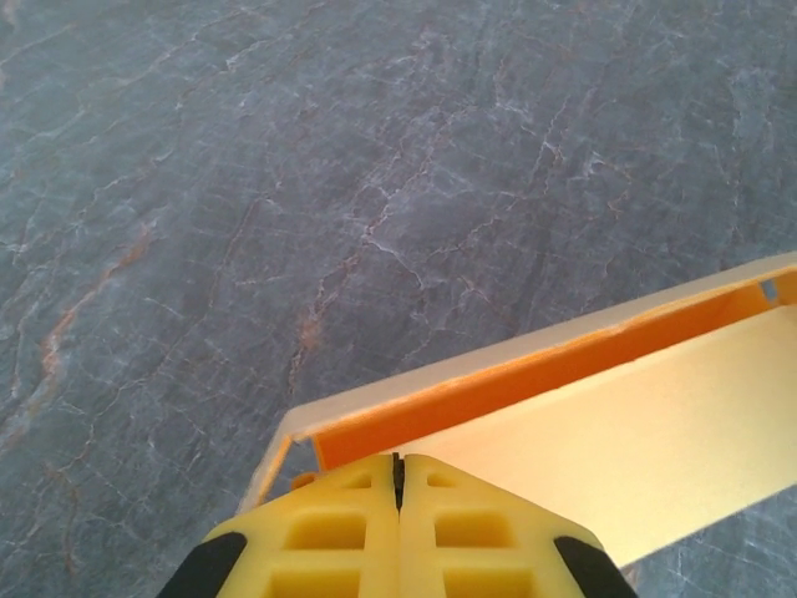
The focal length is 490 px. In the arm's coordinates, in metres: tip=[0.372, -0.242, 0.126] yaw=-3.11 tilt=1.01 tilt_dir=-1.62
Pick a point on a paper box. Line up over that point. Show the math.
Paper box: at (623, 436)
Spot straight below the gripper: (366, 542)
Gap right in the image ≈ 0.057 m
Gap up in the image ≈ 0.014 m
Image right, in the arm's axes = (cos(yaw), sin(yaw)) = (cos(-3.11), sin(-3.11)) = (-1.000, -0.032)
Image up, in the arm's axes = (-sin(yaw), cos(yaw)) = (0.032, -1.000)
Move = gap right × image right + gap up × image up = 0.057 × (-1.000, -0.032) + 0.014 × (0.032, -1.000) = (-0.057, -0.016) m
Goal = tip + move = (0.372, -0.242) + (-0.057, -0.016) = (0.315, -0.258) m
Length of the move = √((-0.057)² + (-0.016)²) = 0.059 m
Lined up before moving (within 0.02 m)? 0.059 ≥ 0.02, so no
